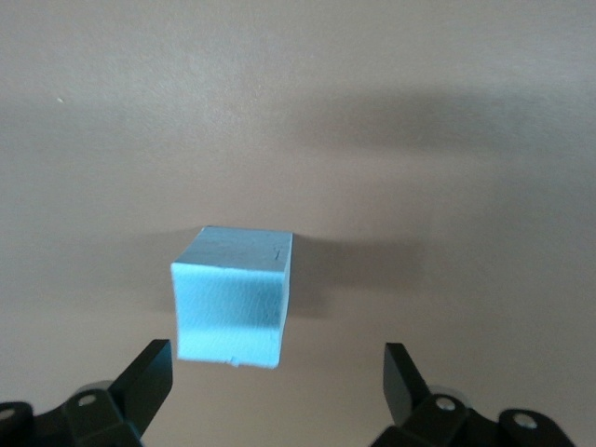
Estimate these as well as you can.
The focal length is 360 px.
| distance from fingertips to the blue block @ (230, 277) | 47 millimetres |
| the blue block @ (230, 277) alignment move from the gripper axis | 24 millimetres left / 37 millimetres up |
